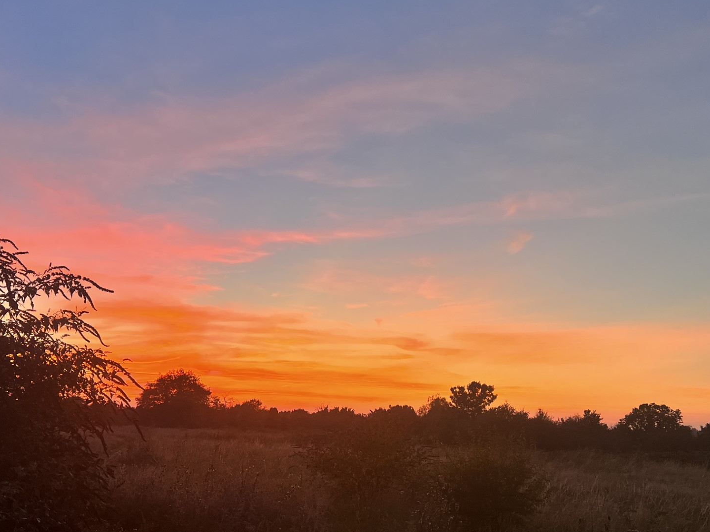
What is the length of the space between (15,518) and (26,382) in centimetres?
118

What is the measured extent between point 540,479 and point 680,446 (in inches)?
1164

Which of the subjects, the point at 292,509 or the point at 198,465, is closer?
the point at 292,509

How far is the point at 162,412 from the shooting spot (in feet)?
175

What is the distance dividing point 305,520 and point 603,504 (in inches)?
245

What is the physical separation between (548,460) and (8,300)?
25722 mm

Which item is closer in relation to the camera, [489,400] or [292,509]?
[292,509]

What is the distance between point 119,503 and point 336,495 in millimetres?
4429

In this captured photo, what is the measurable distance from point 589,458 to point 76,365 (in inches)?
1131

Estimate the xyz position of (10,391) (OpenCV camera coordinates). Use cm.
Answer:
(-306, 111, 529)

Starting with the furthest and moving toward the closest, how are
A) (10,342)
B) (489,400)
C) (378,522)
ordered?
(489,400) > (378,522) > (10,342)

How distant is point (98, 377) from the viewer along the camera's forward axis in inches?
233

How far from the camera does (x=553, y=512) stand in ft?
38.4

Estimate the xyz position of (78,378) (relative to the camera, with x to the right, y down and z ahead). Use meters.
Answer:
(-2.62, 1.06, 5.68)

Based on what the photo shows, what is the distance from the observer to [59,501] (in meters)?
5.41

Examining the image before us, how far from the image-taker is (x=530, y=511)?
35.8ft

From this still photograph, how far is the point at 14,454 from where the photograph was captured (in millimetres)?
5100

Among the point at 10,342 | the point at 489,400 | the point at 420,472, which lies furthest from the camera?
the point at 489,400

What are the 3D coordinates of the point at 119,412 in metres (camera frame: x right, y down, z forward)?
(-2.54, 1.59, 6.50)

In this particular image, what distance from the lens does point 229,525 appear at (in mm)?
10397

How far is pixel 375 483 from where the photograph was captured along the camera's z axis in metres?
13.4

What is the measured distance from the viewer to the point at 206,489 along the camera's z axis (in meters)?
11.8

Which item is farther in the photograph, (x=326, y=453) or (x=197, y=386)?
(x=197, y=386)
